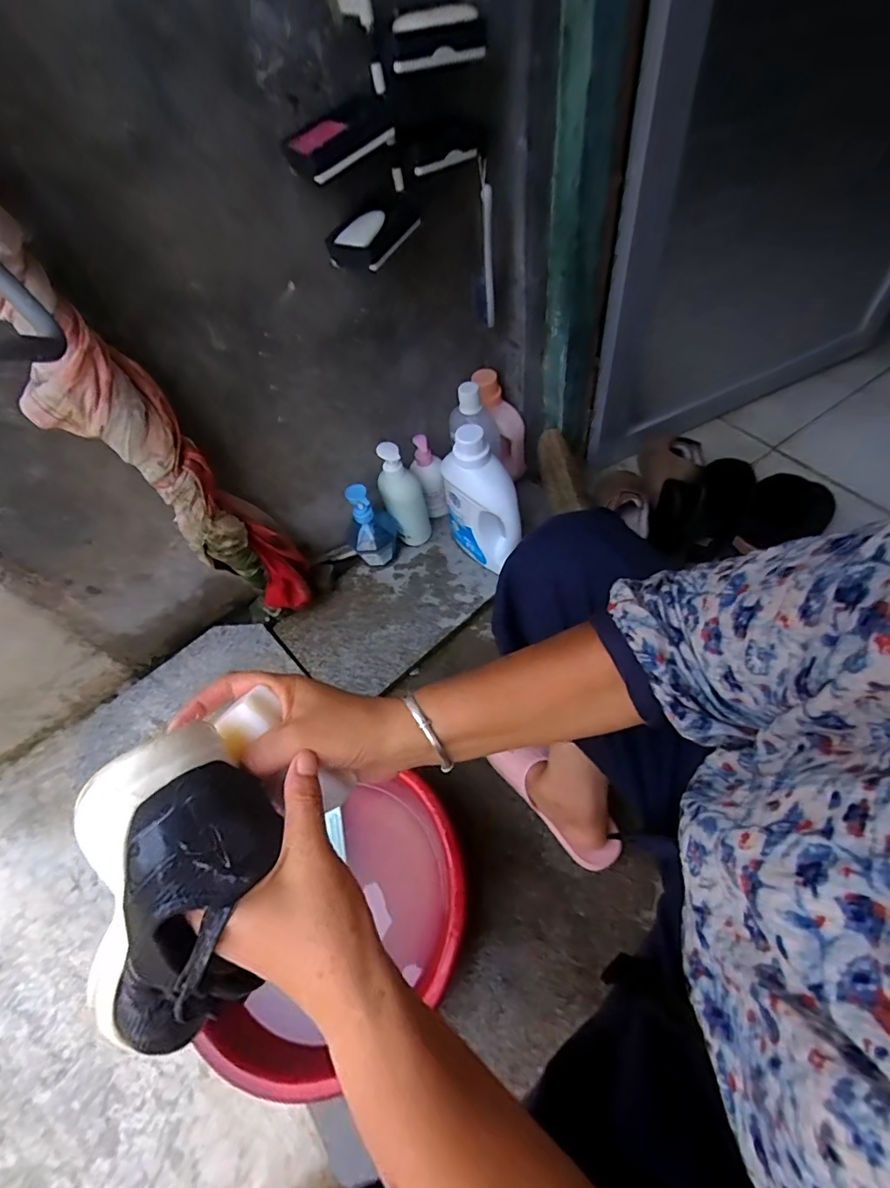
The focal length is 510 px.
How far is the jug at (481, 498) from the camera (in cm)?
89.8
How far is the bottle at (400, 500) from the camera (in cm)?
96.7
